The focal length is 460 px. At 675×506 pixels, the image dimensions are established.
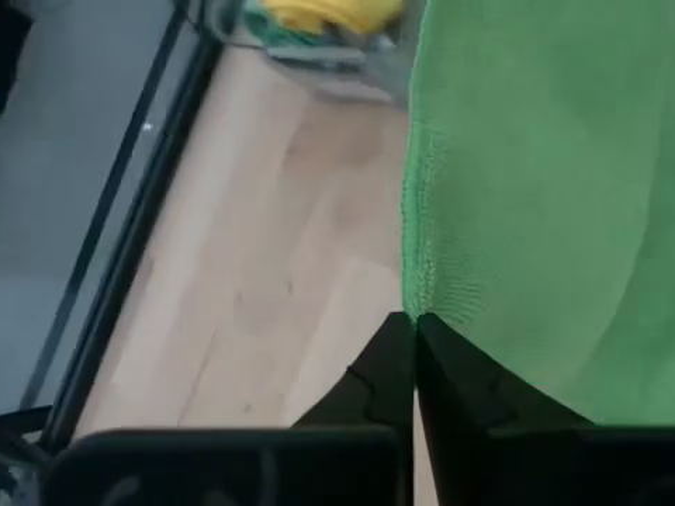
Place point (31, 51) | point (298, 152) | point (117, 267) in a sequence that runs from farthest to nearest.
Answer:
point (31, 51) > point (117, 267) > point (298, 152)

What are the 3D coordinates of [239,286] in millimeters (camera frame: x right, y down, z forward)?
(-86, 30, 415)

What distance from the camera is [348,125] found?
390 millimetres

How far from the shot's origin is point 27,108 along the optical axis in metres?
2.083

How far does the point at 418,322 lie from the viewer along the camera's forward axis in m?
0.098

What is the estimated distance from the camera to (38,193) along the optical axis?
1.987m

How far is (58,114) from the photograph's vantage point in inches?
78.39

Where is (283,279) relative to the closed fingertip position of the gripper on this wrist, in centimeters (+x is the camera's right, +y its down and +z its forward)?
(-6.4, 0.3, 28.9)

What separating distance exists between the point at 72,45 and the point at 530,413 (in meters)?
2.428

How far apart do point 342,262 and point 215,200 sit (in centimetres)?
14.6

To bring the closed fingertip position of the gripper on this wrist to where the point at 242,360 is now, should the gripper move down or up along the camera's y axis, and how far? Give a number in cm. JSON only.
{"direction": "down", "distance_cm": 7.4}

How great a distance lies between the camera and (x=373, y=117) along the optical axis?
0.381 meters

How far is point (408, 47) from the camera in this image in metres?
0.308

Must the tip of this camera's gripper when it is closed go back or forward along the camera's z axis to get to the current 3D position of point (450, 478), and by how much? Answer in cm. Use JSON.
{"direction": "back", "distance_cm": 3.5}

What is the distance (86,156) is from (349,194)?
1843mm

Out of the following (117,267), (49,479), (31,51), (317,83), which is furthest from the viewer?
(31,51)

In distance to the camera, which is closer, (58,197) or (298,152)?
(298,152)

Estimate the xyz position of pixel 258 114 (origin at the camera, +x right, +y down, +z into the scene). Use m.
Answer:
(-0.073, -0.129, 0.432)

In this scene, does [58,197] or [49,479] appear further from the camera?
[58,197]

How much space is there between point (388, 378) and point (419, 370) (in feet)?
0.065

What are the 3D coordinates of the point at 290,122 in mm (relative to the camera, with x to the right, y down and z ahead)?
(-42, -117, 415)

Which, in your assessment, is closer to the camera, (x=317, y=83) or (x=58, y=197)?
(x=317, y=83)

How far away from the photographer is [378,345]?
0.085 m

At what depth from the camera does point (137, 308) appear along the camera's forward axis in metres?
0.464

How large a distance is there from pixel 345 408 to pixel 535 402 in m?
0.027

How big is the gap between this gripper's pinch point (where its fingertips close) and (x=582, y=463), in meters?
0.073

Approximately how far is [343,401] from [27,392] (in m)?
2.215
